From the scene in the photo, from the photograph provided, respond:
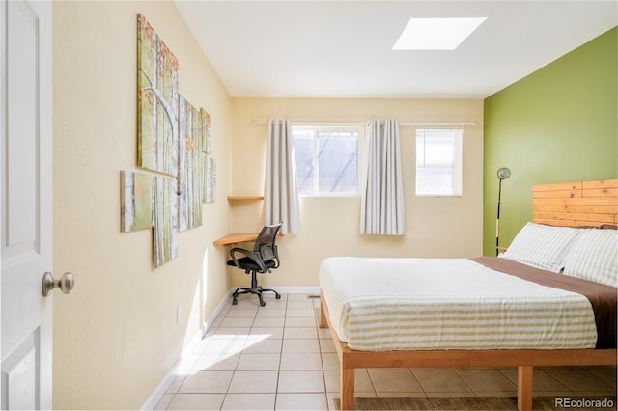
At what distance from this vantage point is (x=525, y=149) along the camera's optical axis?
136 inches

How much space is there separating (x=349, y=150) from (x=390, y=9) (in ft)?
7.14

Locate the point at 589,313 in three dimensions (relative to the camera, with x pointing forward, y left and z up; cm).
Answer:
(179, -161, -62)

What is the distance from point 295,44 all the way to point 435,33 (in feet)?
3.96

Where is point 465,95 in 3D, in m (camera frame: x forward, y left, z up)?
(4.13, -2.07, 1.45)

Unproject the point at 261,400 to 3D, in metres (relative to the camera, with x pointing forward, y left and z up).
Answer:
(1.96, 0.30, -1.23)

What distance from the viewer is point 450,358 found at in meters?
1.80

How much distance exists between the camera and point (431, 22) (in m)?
2.51

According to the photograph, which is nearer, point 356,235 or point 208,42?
point 208,42

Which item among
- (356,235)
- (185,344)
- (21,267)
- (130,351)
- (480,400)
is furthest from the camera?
(356,235)

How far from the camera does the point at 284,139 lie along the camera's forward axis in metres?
4.13

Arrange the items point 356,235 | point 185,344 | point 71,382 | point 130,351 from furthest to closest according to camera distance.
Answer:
point 356,235
point 185,344
point 130,351
point 71,382

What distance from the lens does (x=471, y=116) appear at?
14.0ft

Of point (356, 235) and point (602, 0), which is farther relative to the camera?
point (356, 235)

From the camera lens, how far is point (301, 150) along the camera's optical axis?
4.33 metres

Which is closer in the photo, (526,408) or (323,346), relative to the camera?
(526,408)

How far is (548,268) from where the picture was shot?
246 centimetres

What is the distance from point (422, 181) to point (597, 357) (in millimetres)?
2818

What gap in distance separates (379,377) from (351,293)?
0.80 m

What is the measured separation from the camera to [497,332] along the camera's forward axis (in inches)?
70.5

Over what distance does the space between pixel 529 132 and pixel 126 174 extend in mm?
3850

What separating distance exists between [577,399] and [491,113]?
3.31m

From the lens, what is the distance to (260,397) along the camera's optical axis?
6.53 feet
